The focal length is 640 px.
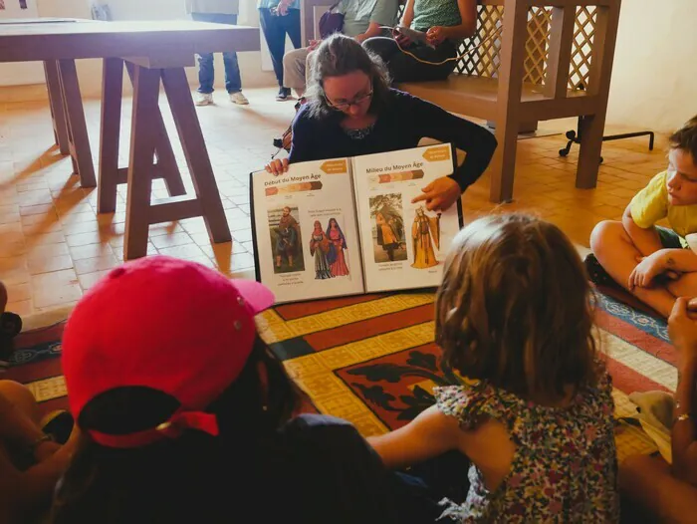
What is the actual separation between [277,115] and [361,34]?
1248 millimetres

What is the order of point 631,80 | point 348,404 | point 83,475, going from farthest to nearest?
point 631,80, point 348,404, point 83,475

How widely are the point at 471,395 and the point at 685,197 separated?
0.92m

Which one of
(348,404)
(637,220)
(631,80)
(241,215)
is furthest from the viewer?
(631,80)

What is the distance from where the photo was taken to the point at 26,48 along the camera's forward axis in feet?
5.01

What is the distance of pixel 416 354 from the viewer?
1320 millimetres

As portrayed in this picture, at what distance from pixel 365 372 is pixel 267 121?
2927 mm

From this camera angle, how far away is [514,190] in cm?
251

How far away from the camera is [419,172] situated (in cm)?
157

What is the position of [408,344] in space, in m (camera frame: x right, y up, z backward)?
(0.13, -0.17, -1.36)

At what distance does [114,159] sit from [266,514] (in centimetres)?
195

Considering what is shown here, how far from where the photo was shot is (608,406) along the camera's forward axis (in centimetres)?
75

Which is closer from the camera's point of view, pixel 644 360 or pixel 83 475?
pixel 83 475

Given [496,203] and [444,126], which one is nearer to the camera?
[444,126]

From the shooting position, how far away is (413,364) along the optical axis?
1.29 metres

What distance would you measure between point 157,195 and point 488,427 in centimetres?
201

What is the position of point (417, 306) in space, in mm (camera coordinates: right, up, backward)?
(165, -106, -1528)

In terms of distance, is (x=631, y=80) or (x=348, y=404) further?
(x=631, y=80)

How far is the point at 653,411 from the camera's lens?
3.61 feet

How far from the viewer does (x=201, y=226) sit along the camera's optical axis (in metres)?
2.14

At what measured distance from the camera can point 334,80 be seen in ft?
5.04

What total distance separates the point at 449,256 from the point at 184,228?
152cm

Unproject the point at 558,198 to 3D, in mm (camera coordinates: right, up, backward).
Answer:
(788, 238, -2404)
